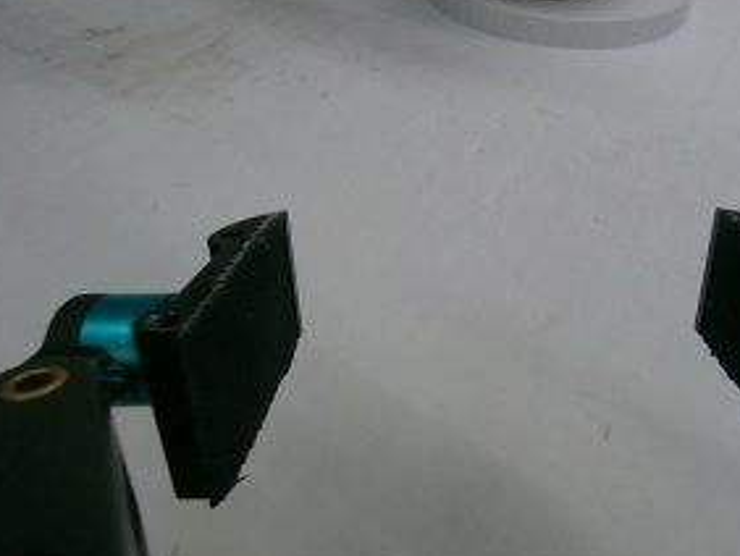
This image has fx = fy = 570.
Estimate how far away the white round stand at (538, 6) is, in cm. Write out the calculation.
Physical span: about 14.5 cm
Edge pixels: (436, 6), (688, 6)
Span in the image = 688 - 436 = 252 px
Distance = focal length * physical span / span in the image = 570 * 14.5 / 252 = 32.8 cm
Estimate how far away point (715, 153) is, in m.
0.246
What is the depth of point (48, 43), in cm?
28.5
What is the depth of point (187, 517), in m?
0.133
